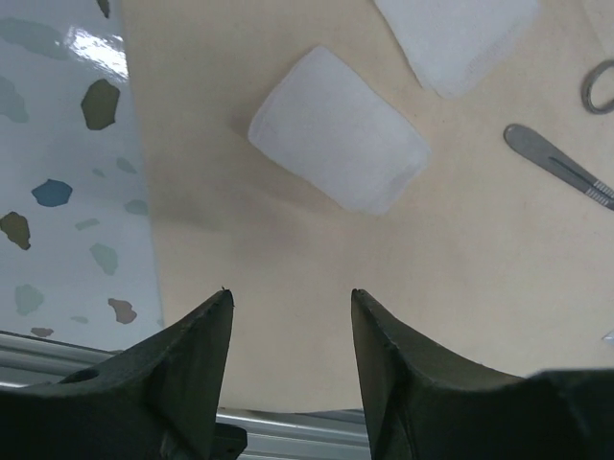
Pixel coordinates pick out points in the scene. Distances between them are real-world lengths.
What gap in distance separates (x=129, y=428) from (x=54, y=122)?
0.421ft

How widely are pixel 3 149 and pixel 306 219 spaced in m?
0.126

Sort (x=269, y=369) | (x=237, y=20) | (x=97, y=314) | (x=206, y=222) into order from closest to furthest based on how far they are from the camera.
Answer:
(x=237, y=20) → (x=206, y=222) → (x=97, y=314) → (x=269, y=369)

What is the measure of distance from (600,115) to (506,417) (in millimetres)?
197

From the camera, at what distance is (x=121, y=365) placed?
0.078 m

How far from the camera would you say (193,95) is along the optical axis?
142mm

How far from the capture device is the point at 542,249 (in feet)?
0.741

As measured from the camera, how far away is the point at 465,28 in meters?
0.146

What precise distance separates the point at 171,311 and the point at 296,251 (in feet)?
0.250

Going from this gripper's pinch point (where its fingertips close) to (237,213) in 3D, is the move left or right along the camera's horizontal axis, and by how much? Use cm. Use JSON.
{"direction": "left", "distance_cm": 2.7}

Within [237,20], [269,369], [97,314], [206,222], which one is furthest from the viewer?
[269,369]

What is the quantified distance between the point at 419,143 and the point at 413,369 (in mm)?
122

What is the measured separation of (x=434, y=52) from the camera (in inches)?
5.85

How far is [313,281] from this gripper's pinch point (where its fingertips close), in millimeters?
59

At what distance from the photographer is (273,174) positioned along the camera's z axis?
0.167 m

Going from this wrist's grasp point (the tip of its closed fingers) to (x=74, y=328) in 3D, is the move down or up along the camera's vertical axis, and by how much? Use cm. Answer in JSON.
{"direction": "down", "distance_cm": 2.6}

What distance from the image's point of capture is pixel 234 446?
0.284 metres

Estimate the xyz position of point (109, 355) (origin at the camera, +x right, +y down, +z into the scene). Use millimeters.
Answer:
(-117, 70, 213)

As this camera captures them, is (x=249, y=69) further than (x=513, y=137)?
No

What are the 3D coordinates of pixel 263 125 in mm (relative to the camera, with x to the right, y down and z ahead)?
(-20, -44, 153)

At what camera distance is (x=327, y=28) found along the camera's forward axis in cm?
13.7

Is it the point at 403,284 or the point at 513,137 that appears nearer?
the point at 513,137

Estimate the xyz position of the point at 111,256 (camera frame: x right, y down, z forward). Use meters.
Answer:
(-0.096, 0.011, 0.177)

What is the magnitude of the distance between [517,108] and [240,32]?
0.126 metres

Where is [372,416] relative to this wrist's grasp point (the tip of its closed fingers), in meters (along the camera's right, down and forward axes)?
(0.025, 0.027, -0.044)

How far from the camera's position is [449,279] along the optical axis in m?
0.226

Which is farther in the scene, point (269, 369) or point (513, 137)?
point (269, 369)
